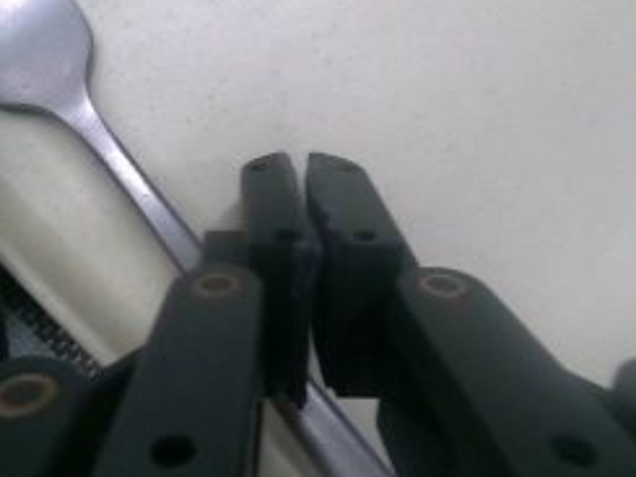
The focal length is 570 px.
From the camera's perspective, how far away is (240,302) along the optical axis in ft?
0.244

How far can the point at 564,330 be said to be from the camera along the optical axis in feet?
0.428

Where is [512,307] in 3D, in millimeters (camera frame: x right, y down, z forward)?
(42, 15, 127)

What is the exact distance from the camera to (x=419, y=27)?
4.75 inches

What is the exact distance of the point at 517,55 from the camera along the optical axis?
5.03 inches

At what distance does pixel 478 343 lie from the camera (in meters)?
0.069

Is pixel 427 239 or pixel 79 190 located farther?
pixel 427 239

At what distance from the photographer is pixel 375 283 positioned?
0.274 feet

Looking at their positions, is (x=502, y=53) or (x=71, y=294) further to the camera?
(x=502, y=53)

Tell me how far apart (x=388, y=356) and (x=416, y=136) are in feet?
0.175

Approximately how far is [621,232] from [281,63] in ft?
0.283

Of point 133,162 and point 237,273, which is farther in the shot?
point 133,162

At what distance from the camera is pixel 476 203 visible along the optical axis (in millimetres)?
124

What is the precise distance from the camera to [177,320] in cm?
7.0

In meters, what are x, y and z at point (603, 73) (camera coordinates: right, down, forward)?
(0.064, -0.037, 0.135)

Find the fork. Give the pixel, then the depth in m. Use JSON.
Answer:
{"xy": [32, 63], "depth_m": 0.097}

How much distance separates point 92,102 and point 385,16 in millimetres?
61

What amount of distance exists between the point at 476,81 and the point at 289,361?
0.074 metres
